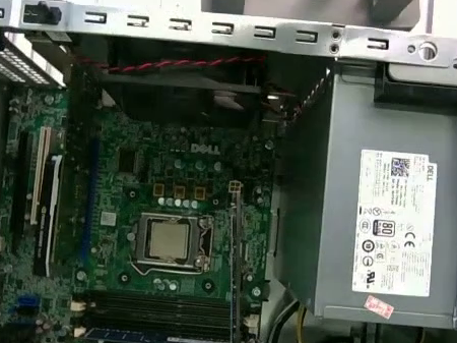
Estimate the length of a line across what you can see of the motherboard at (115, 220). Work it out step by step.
Physical size ≈ 24.6 cm
Endpoints: (0, 207), (270, 238)
Size in the image = √((270 − 0)² + (238 − 207)²) = 272 px
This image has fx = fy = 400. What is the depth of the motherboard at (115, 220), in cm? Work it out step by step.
Depth = focal length × physical size ÷ size in the image = 400 × 24.6 ÷ 272 = 36.2 cm
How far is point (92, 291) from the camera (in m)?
0.357
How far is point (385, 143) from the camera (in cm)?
22.3
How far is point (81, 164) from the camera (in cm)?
32.8
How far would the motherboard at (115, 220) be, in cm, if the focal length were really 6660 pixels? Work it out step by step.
Depth = focal length × physical size ÷ size in the image = 6660 × 24.6 ÷ 272 = 602.3 cm
